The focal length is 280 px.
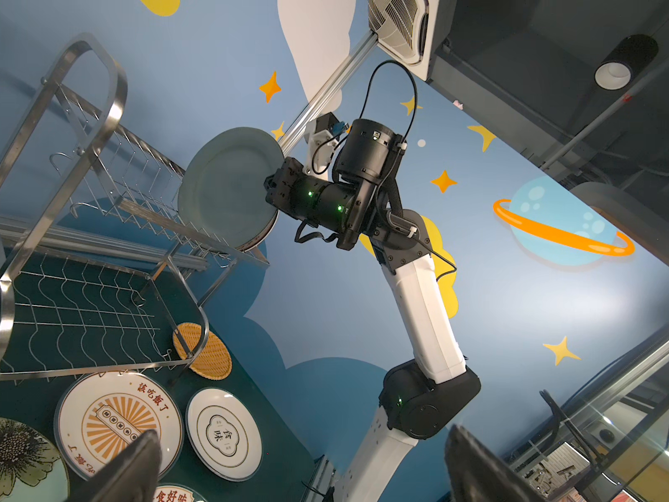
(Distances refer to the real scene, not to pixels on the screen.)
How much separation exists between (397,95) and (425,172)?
0.241 m

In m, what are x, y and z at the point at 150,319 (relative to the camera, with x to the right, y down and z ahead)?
(-0.433, 0.150, 0.606)

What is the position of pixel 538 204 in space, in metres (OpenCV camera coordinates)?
(0.512, -0.104, 0.794)

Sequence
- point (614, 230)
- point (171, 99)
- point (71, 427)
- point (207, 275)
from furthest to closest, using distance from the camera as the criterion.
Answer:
point (207, 275), point (614, 230), point (171, 99), point (71, 427)

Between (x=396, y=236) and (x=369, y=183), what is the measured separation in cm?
6.7

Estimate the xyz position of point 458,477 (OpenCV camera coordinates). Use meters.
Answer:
(0.037, 0.063, 0.083)

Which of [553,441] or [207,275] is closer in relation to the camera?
[553,441]

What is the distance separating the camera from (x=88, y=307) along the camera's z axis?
498 millimetres

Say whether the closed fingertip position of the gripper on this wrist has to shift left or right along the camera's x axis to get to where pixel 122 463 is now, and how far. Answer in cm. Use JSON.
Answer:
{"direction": "left", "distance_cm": 4.5}

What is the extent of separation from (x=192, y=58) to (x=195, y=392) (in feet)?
2.035

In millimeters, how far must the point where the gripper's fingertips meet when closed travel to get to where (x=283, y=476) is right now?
672

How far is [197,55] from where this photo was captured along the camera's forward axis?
0.546 metres

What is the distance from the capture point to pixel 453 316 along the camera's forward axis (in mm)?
786

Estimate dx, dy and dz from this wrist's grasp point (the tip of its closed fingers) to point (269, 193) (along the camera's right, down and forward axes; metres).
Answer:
(-0.081, -0.131, 0.302)

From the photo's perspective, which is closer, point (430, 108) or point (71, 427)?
point (71, 427)

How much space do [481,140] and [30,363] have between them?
1.060 m

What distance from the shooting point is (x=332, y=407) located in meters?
0.798

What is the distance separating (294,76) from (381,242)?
2.051 ft

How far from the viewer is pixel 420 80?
904mm

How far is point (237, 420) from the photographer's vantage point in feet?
1.987

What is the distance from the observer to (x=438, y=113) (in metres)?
0.875

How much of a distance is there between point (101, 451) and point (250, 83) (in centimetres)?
73.1

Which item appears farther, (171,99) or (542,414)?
(542,414)

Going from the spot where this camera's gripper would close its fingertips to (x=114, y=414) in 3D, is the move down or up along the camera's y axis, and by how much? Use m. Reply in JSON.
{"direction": "down", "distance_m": 0.186}

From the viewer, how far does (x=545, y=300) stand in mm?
756

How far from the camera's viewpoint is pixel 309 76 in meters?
0.832

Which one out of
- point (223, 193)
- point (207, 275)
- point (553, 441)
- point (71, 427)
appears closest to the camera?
point (71, 427)
